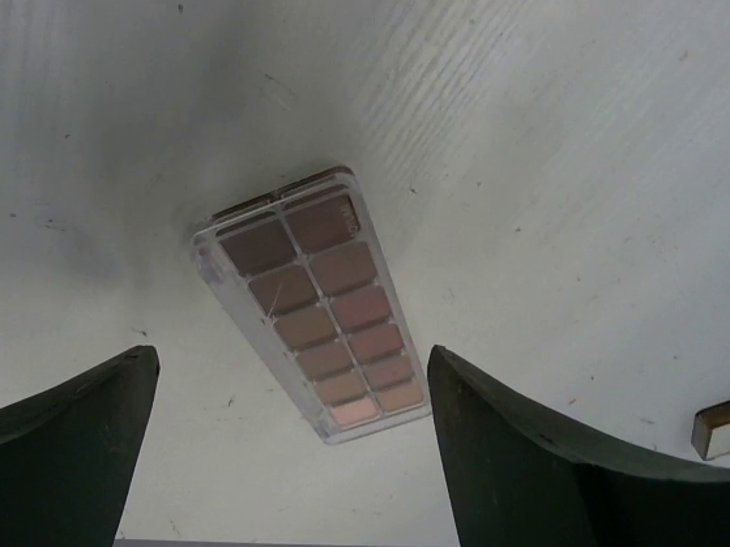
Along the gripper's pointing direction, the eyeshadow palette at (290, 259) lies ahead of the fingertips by one inch.
